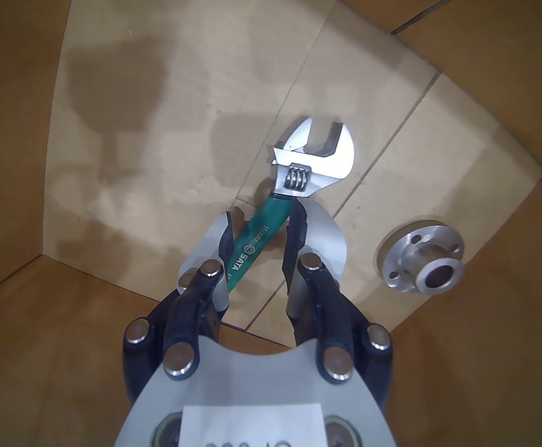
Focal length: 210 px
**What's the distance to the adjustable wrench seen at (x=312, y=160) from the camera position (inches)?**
approx. 4.3in

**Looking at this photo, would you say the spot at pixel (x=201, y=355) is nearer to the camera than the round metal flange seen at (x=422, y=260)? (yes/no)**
yes

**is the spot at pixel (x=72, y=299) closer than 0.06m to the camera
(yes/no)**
no

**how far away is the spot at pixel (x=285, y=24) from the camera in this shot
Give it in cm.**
approx. 8.6cm

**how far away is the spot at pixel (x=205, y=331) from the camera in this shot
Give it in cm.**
approx. 7.0cm

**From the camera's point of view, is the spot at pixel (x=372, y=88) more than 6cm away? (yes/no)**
yes

